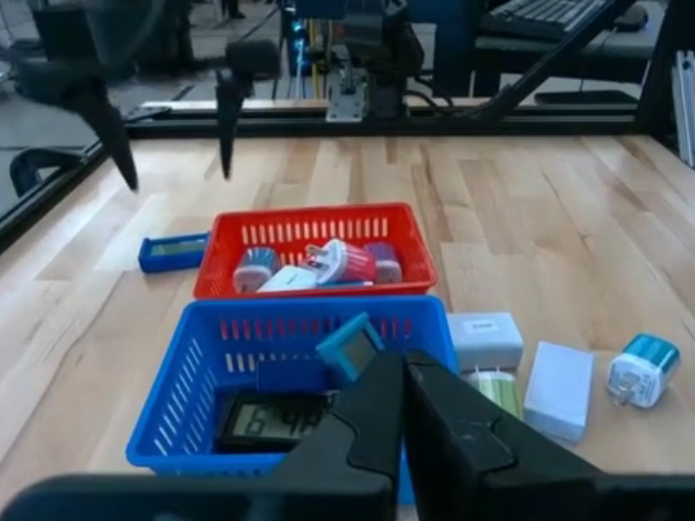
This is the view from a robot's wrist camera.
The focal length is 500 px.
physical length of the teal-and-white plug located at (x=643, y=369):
4.6 centimeters
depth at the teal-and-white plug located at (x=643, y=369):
28.8 centimeters
